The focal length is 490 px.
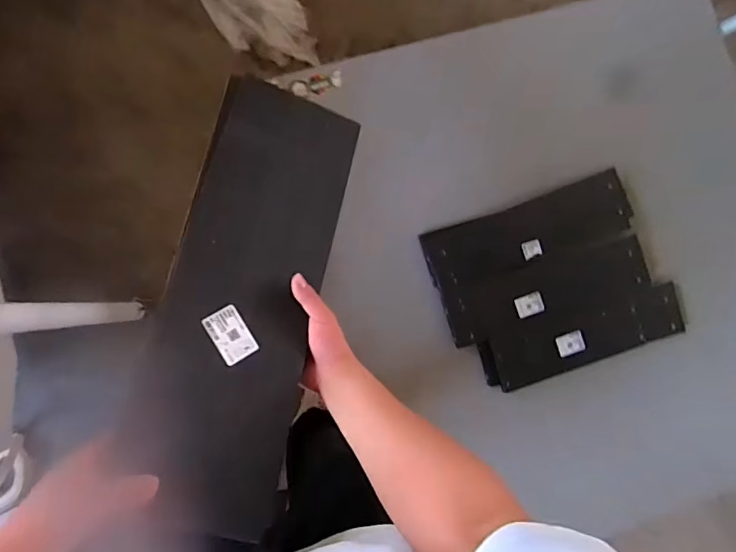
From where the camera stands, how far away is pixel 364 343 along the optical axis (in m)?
1.427

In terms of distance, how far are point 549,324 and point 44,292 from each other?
1337 millimetres

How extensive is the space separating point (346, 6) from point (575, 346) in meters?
1.279

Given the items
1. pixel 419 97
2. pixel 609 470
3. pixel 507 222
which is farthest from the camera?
pixel 419 97

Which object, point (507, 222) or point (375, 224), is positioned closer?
point (507, 222)

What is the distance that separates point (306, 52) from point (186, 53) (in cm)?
35.6

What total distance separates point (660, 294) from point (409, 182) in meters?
0.674

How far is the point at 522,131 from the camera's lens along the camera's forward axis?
1144 mm

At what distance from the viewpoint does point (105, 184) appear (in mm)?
1396

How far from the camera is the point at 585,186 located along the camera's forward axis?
3.558ft

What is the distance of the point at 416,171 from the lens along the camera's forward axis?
136.3 centimetres

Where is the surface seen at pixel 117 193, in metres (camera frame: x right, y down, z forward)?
(-0.746, -0.247, 1.410)

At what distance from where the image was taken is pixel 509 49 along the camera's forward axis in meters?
1.213

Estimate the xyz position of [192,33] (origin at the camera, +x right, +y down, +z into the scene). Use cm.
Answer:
(-52.0, -71.9, 141.5)

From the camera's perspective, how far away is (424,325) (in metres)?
1.318

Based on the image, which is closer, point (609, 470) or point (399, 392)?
point (609, 470)

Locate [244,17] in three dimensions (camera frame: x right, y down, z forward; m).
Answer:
(-0.361, -0.757, 1.406)

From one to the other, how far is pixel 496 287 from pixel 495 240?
0.104 metres

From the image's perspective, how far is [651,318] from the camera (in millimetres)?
1156

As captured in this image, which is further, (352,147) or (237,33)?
(237,33)

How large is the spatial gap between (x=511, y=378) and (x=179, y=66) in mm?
1261

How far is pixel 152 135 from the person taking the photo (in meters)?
1.425

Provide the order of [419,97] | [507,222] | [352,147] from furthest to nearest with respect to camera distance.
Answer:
[419,97], [507,222], [352,147]
